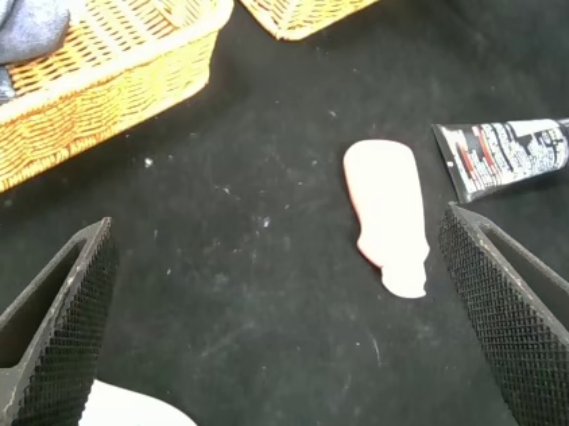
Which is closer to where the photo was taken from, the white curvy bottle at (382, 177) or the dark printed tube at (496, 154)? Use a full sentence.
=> Depth-wise, of the white curvy bottle at (382, 177) and the dark printed tube at (496, 154), the nearer is the white curvy bottle.
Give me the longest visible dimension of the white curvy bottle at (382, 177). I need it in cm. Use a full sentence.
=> The longest measurement of the white curvy bottle at (382, 177) is around 11.5cm.
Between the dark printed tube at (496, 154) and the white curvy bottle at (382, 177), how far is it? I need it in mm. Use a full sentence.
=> Going straight from the white curvy bottle at (382, 177) to the dark printed tube at (496, 154) covers 127mm.
